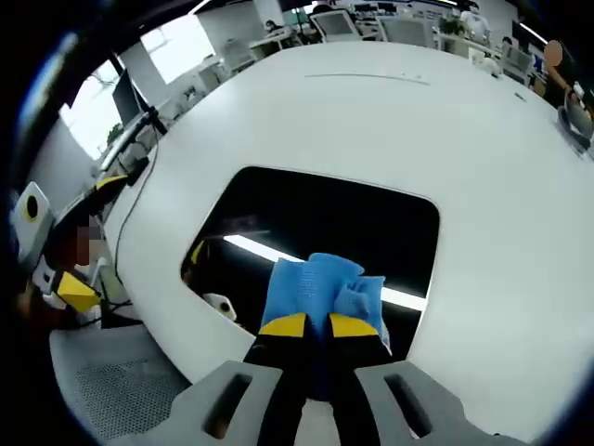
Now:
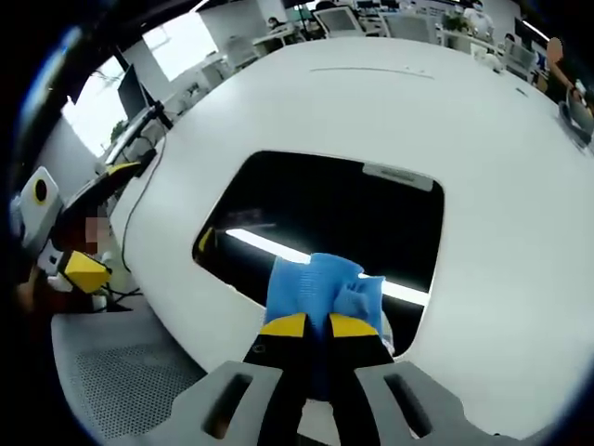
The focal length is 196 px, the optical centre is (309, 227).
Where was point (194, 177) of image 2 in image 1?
[188, 184]
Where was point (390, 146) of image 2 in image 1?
[385, 152]
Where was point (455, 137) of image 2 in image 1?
[450, 142]
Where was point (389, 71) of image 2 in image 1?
[384, 76]
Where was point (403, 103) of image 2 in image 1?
[398, 109]
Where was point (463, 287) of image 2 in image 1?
[460, 294]
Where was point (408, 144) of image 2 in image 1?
[404, 150]
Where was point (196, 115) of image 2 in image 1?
[192, 119]
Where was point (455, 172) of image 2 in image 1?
[451, 178]
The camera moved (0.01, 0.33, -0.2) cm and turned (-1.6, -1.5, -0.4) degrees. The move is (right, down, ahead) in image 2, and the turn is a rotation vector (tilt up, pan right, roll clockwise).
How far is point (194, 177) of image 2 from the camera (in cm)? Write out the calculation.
Same point in image 1: (188, 184)
Lens distortion: too large to triangulate
Estimated depth ≈ 26.5 cm
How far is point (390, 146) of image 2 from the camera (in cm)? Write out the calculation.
Same point in image 1: (385, 152)
Lens distortion: too large to triangulate
Estimated depth ≈ 19.2 cm
